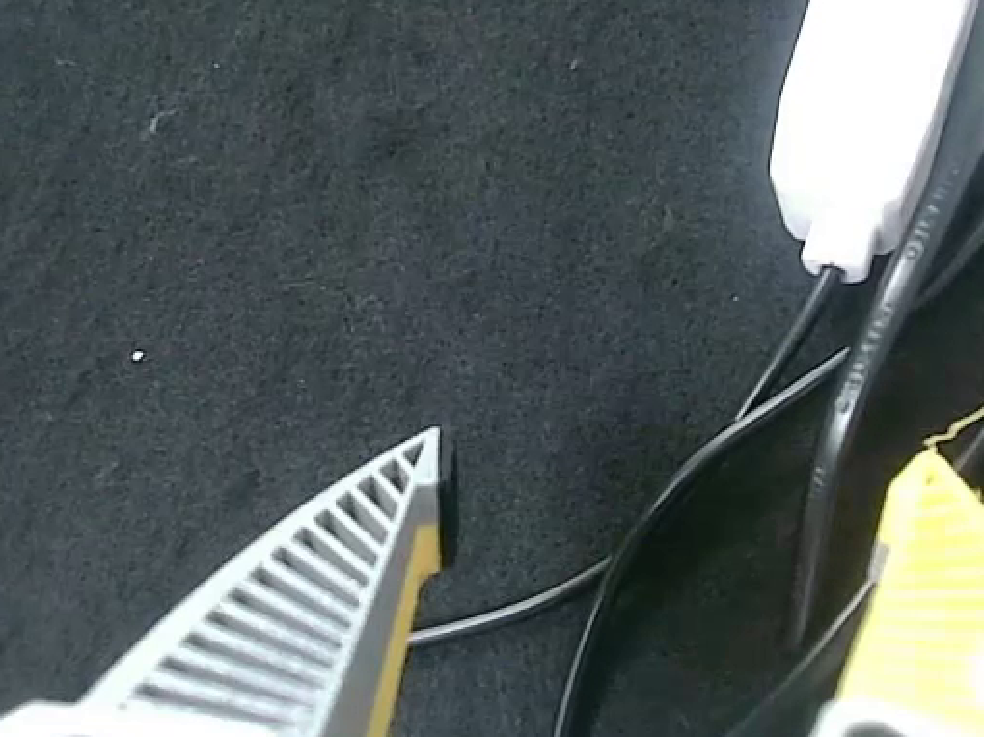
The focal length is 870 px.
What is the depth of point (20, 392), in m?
0.184
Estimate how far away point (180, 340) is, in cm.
17.7
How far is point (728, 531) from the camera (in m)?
0.144
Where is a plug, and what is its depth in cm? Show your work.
Pixel: (888, 18)
Edge pixels: (792, 53), (948, 98)
Size in pixels = √((948 − 792)² + (98 − 53)²) = 162 px
Physical size ≈ 2.2 cm
Depth = focal length × physical size / size in pixels = 870 × 2.2 / 162 = 11.8 cm
